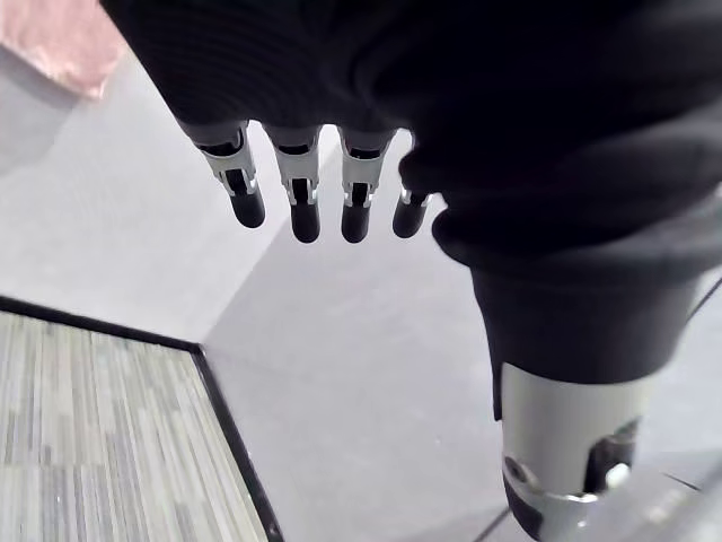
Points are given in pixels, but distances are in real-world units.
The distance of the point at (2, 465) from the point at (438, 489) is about 79.6 cm.
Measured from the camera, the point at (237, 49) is 8.6 cm away.
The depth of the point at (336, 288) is 108.3 cm.
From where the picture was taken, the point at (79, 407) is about 76.9 cm away.
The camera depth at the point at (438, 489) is 71.0 cm.
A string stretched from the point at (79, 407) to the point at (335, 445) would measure 59.2 cm.
